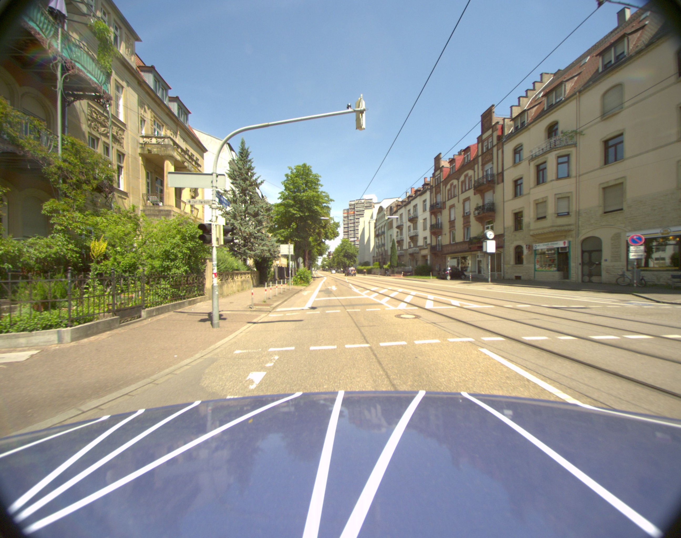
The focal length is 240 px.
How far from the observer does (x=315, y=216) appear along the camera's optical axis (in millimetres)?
24810

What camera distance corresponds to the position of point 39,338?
15.3 ft

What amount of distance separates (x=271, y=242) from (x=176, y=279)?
11.7 meters

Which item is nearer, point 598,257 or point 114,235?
point 114,235

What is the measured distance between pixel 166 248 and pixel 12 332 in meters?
5.05

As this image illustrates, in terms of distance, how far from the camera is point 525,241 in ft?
78.3

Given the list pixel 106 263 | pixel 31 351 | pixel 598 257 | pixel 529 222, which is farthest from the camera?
pixel 529 222

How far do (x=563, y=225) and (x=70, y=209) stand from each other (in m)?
30.1

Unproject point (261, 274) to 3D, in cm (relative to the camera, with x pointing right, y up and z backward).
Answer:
(-807, -31, -2412)

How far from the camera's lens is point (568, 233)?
19.6m

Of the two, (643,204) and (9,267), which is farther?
(643,204)

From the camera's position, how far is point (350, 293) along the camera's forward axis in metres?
18.1

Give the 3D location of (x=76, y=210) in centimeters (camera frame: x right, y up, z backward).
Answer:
(-976, 227, -881)

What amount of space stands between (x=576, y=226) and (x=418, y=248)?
28586mm

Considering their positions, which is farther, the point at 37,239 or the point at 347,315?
the point at 37,239

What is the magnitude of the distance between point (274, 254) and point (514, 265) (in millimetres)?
24478

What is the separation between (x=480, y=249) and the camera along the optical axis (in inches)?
1160

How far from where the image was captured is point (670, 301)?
35.8 feet

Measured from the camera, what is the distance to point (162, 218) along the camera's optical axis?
15.2m

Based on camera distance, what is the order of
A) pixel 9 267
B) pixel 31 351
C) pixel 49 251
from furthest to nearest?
1. pixel 49 251
2. pixel 9 267
3. pixel 31 351

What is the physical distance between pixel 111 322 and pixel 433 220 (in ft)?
142

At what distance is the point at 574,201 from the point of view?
756 inches

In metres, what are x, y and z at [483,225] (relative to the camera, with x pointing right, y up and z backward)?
(17.57, 5.71, -29.66)
